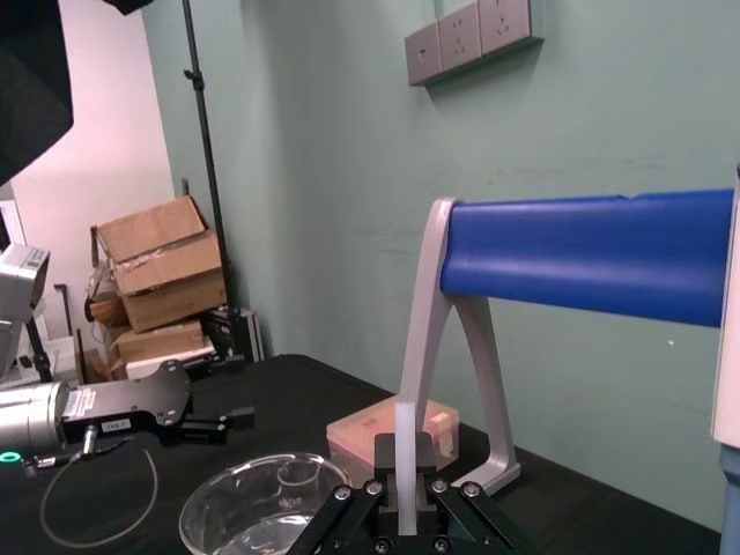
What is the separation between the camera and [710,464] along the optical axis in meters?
0.59

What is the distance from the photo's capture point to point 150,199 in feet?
7.76

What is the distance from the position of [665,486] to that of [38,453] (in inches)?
29.66

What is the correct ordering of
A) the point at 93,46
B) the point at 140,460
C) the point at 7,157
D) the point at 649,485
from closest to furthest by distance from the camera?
the point at 140,460 → the point at 649,485 → the point at 7,157 → the point at 93,46

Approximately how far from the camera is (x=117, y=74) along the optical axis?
2.21 metres

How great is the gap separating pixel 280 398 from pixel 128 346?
3.908 ft

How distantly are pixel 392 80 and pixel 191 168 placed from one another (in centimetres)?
149.5

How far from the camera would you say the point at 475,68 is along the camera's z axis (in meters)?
0.76

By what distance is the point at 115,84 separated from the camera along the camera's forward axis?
2215 millimetres

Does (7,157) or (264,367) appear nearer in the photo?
(264,367)

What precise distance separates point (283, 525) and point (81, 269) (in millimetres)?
2423

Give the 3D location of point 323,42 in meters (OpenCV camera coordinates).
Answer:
(-0.123, -0.582, 1.085)

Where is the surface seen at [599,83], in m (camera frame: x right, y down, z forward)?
(0.303, -0.271, 0.607)

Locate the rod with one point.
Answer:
(405, 444)

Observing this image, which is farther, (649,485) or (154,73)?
(154,73)

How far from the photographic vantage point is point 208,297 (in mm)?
1795

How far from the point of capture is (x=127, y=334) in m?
1.69

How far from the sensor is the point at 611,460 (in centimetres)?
70.2
